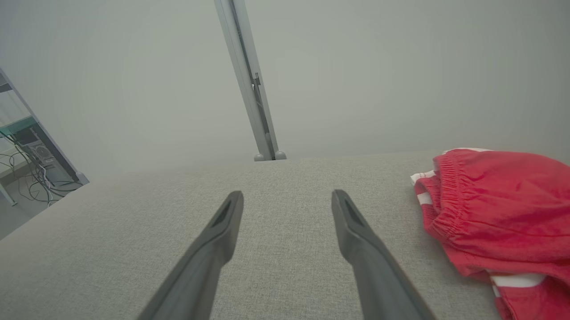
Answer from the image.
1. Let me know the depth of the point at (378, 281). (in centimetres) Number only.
6
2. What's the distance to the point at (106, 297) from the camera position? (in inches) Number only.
9
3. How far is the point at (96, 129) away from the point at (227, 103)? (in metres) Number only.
0.54
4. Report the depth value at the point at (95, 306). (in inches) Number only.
9
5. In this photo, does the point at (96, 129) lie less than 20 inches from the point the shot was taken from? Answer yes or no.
No
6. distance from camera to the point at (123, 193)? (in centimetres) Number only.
46
